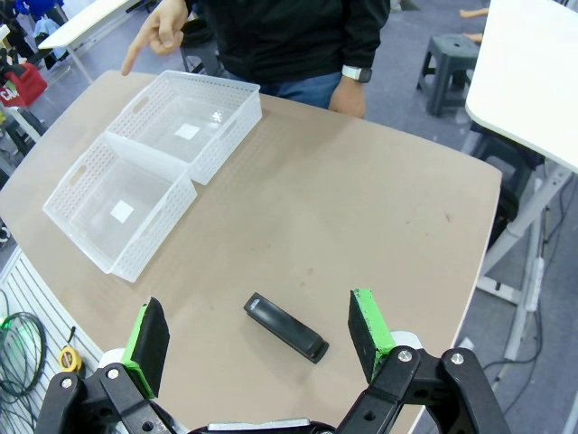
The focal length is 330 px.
The depth of the surface at <203, 44> is 70 in.
The camera is separated from the surface at <122, 119> by 25 in.
Comparing how far the stapler near <284, 327> and the surface at <504, 286> are from the camera, the farther is the surface at <504, 286>.
Measured from the camera, the surface at <337, 369> is 15 in away.
From the viewpoint of this photo, the surface at <397, 124> is 69 in away.
From the lens, the surface at <319, 324> is about 17 in away.
The estimated depth of the surface at <246, 392> from the camera is 15 in.
